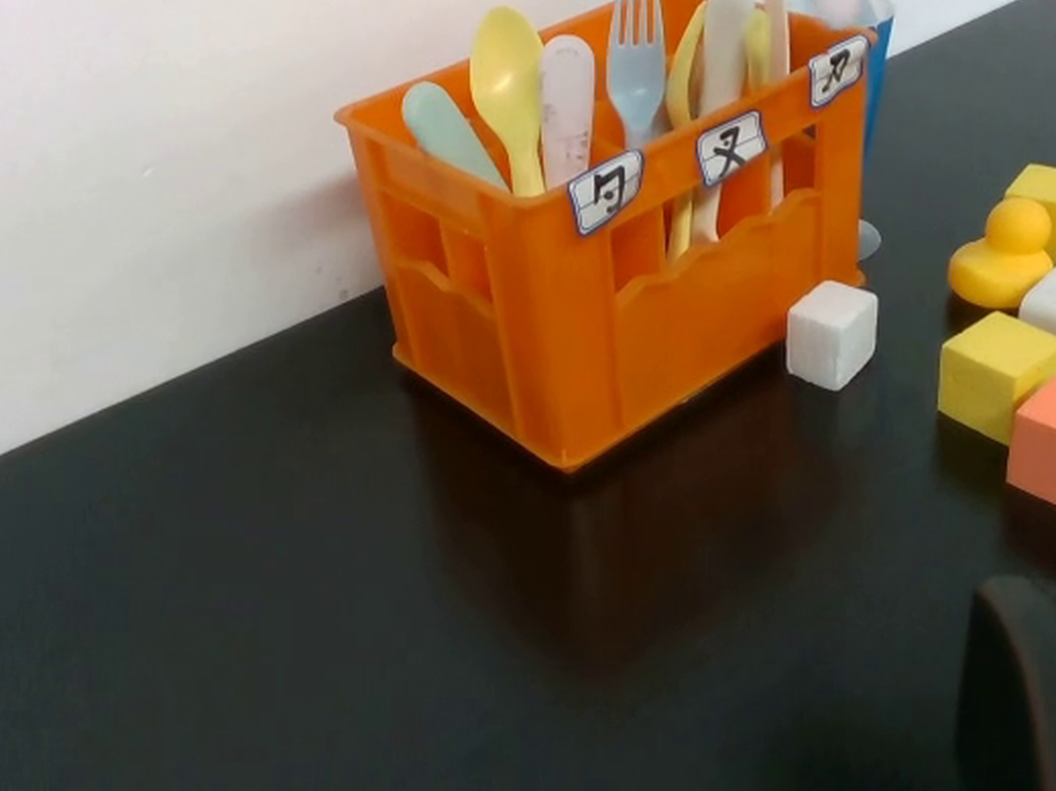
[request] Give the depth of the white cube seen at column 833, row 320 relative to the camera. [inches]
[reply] Depth: 21.1 inches.
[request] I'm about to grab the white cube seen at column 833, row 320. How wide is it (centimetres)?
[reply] Looks like 3.9 centimetres.
